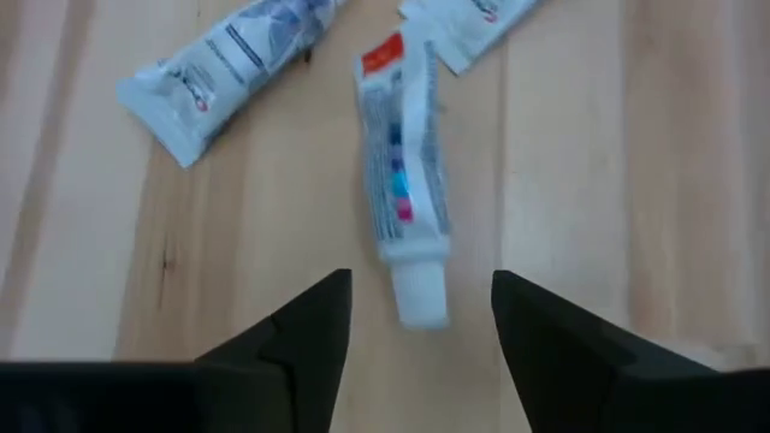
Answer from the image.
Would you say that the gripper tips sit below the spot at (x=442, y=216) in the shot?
Yes.
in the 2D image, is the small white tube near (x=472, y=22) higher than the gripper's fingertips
Yes.
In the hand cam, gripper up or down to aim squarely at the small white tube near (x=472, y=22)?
Up, toward the small white tube near (x=472, y=22).
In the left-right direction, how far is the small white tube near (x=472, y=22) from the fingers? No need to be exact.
Around 2 cm to the right.
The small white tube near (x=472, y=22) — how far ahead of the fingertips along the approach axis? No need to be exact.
Looks like 7 cm.
